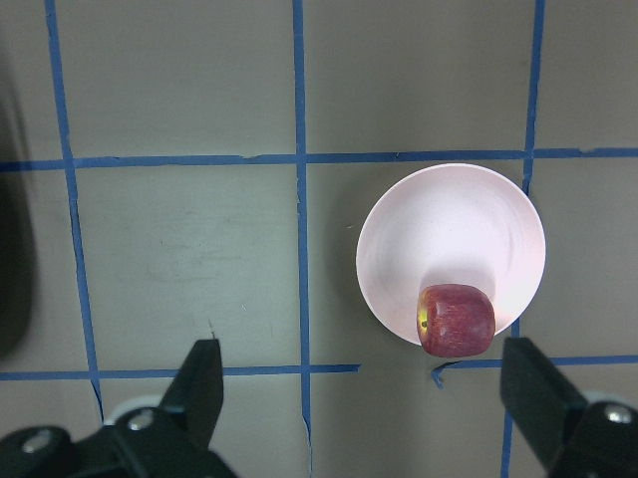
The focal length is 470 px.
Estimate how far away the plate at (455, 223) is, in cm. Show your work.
Actual size ≈ 19.4 cm
Edge pixels: (355, 264), (544, 238)
Size in pixels = √((544 − 355)² + (264 − 238)²) = 191 px
Depth = focal length × actual size ÷ size in pixels = 470 × 19.4 ÷ 191 = 47.7 cm
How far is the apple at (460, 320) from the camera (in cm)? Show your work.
Actual size ≈ 7.4 cm
Edge pixels: (417, 320), (494, 320)
Size in pixels = 494 − 417 = 77 px
Depth = focal length × actual size ÷ size in pixels = 470 × 7.4 ÷ 77 = 45.2 cm
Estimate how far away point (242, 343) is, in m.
0.515
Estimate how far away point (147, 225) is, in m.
0.486
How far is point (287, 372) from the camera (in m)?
0.524
